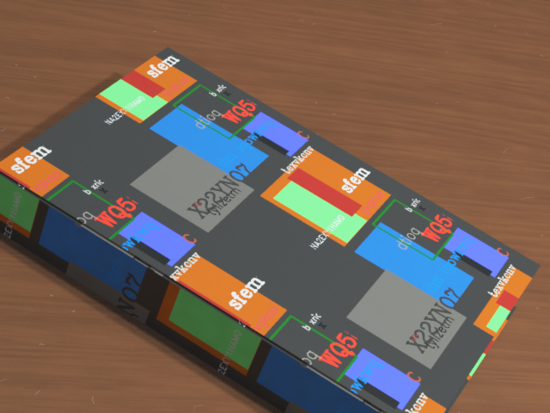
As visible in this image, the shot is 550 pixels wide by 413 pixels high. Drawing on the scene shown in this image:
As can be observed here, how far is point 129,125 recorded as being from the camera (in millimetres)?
616

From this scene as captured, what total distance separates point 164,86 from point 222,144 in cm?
4.3

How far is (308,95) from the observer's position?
0.730m

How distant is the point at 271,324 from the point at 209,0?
274 mm

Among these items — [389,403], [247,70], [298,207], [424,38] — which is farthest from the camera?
[424,38]

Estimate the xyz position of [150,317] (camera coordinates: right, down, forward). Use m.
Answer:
(-0.049, 0.044, 0.563)

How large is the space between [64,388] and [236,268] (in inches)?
3.33

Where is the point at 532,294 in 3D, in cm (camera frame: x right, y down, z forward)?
(11.8, 4.0, 66.0)

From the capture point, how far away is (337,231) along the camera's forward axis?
0.605 meters

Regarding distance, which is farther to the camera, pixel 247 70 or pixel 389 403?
pixel 247 70

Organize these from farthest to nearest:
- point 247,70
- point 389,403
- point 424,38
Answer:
1. point 424,38
2. point 247,70
3. point 389,403

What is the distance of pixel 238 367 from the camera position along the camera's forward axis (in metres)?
0.553

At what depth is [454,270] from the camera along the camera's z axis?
23.99 inches

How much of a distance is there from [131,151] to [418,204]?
13.1cm

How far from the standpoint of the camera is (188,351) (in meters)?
0.561

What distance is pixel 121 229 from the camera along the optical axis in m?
0.562

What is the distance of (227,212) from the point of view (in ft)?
1.939

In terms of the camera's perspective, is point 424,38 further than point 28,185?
Yes

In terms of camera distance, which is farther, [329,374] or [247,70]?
[247,70]

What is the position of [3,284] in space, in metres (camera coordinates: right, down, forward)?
(-0.106, 0.030, 0.558)

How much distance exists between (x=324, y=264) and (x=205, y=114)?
0.099 meters

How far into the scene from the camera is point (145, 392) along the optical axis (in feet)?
1.766

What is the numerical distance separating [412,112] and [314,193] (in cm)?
14.6
